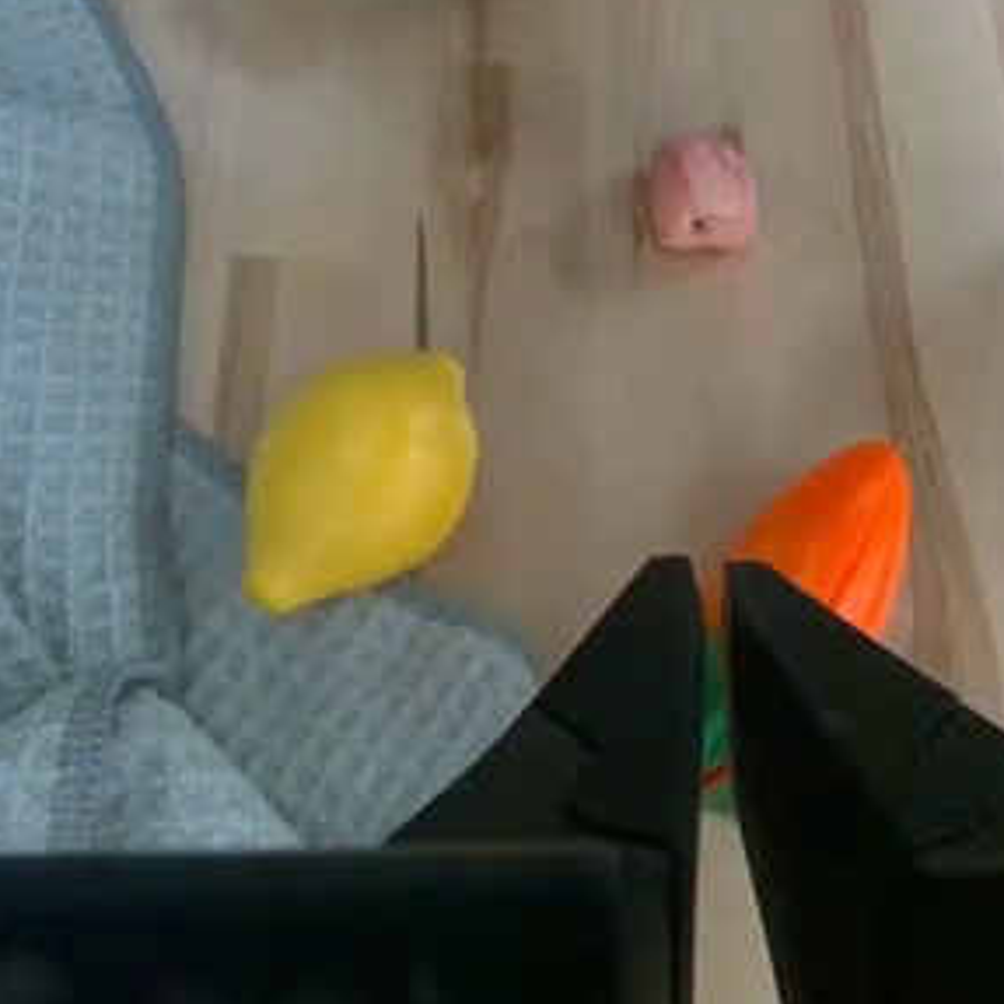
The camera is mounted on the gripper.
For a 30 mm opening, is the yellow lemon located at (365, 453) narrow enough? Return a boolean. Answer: false
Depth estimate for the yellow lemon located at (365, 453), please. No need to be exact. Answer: 221 mm
